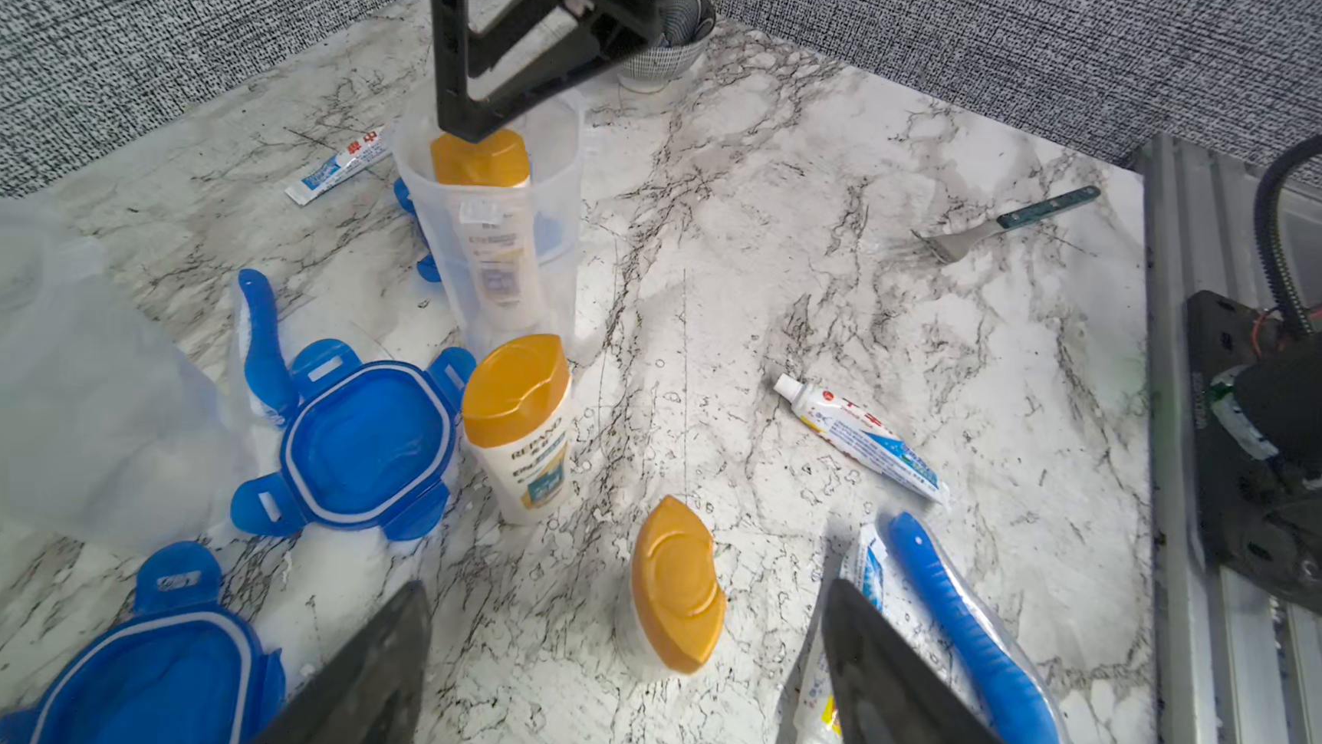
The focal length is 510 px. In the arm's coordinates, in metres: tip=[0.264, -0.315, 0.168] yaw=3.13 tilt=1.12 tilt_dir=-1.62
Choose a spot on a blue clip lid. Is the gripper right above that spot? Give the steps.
Blue clip lid: at (172, 689)
Going straight down, the gripper lands at: (587, 673)
Offset right in the picture: about -0.168 m
Offset up in the picture: about -0.005 m
Picture right, in the arm's axes = (cos(yaw), sin(yaw)) = (cos(3.13), sin(3.13)) = (-1.000, 0.012)
Picture up, in the arm's axes = (-sin(yaw), cos(yaw)) = (-0.012, -1.000)
Move = offset right * picture right + offset up * picture up = -0.168 * (-1.000, 0.012) + (-0.005) * (-0.012, -1.000) = (0.168, 0.003) m
New position = tip + move = (0.264, -0.315) + (0.168, 0.003) = (0.432, -0.312) m
Distance to move = sqrt(0.168^2 + 0.003^2) = 0.168 m
Lined up (within 0.02 m)? 0.168 >= 0.02, so no
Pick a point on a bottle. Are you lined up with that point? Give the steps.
Bottle: at (514, 407)
Going straight down, the gripper lands at: (587, 673)
Offset right in the picture: about -0.028 m
Offset up in the picture: about 0.060 m
Picture right, in the arm's axes = (cos(yaw), sin(yaw)) = (cos(3.13), sin(3.13)) = (-1.000, 0.012)
Picture up, in the arm's axes = (-sin(yaw), cos(yaw)) = (-0.012, -1.000)
Move = offset right * picture right + offset up * picture up = -0.028 * (-1.000, 0.012) + 0.060 * (-0.012, -1.000) = (0.027, -0.060) m
New position = tip + move = (0.264, -0.315) + (0.027, -0.060) = (0.291, -0.375) m
Distance to move = sqrt(0.027^2 + (-0.060)^2) = 0.066 m
Lined up (within 0.02 m)? 0.066 >= 0.02, so no
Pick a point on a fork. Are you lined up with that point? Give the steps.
Fork: at (948, 248)
Going straight down, the gripper lands at: (587, 673)
Offset right in the picture: about 0.259 m
Offset up in the picture: about 0.246 m
Picture right, in the arm's axes = (cos(yaw), sin(yaw)) = (cos(3.13), sin(3.13)) = (-1.000, 0.012)
Picture up, in the arm's axes = (-sin(yaw), cos(yaw)) = (-0.012, -1.000)
Move = offset right * picture right + offset up * picture up = 0.259 * (-1.000, 0.012) + 0.246 * (-0.012, -1.000) = (-0.262, -0.243) m
New position = tip + move = (0.264, -0.315) + (-0.262, -0.243) = (0.002, -0.558) m
Distance to move = sqrt((-0.262)^2 + (-0.243)^2) = 0.357 m
Lined up (within 0.02 m)? 0.357 >= 0.02, so no
